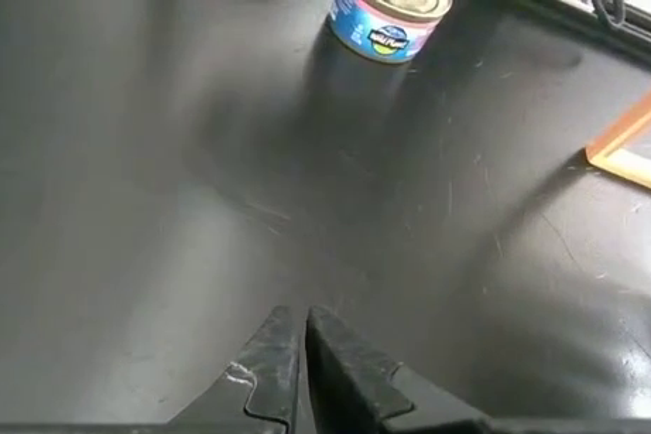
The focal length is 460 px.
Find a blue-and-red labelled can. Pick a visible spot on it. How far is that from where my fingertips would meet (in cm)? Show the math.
Where the fingertips would meet: at (309, 330), depth ≈ 10.9 cm
Blue-and-red labelled can: at (386, 27), depth ≈ 33.0 cm
Ahead = object depth − fingertip depth = 33.0 − 10.9 = 22.1 cm
Right of the fingertips ≈ 7.7 cm
Down from the fingertips ≈ -18.0 cm
Total distance = √(ahead² + right² + down²) = √(22.1² + 7.7² + (-18.0)²) = 29.5 cm
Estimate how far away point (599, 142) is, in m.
0.348
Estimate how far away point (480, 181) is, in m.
0.312
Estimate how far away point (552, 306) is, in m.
0.271
